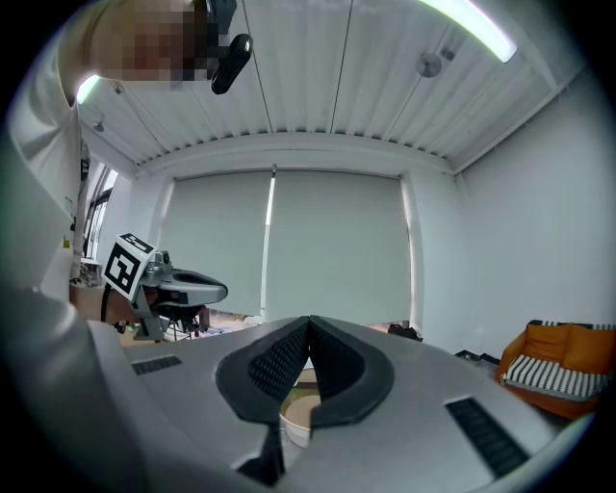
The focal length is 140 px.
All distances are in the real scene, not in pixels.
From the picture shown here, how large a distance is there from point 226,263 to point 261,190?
1059 millimetres

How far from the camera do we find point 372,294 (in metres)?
1.597

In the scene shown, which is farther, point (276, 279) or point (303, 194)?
point (303, 194)

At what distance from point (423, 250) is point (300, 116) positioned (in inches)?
86.74

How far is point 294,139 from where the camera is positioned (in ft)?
5.323

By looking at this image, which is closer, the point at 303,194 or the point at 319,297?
the point at 319,297

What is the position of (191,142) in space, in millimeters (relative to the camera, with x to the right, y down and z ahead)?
(-1797, -1554, 1567)

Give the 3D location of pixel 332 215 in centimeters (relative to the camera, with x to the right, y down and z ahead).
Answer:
(29.3, -35.7, 176.8)

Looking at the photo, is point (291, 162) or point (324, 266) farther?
point (291, 162)

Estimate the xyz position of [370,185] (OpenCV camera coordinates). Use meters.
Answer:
(0.851, -0.816, 1.853)

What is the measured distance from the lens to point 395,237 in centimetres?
172.3

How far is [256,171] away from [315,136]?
3.110 ft

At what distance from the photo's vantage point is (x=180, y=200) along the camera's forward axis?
1.834m

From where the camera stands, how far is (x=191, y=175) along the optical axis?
1.900 m

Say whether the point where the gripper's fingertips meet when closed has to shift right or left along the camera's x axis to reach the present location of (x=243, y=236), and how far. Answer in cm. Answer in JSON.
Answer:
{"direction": "left", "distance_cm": 80.8}

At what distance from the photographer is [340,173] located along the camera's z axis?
1.880m

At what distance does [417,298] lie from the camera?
4.898ft

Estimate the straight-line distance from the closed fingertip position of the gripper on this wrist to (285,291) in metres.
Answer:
1.604

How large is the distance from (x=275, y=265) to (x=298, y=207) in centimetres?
76.6

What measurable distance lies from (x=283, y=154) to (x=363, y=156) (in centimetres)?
106.5

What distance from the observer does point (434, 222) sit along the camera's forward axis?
5.097 ft

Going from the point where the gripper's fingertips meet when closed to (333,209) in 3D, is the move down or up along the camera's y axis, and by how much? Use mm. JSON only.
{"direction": "up", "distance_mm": 487}

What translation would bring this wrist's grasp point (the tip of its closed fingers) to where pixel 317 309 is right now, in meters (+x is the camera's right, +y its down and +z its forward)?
(0.100, 0.699, 1.464)

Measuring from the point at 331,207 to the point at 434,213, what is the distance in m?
1.430

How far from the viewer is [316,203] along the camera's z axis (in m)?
1.796
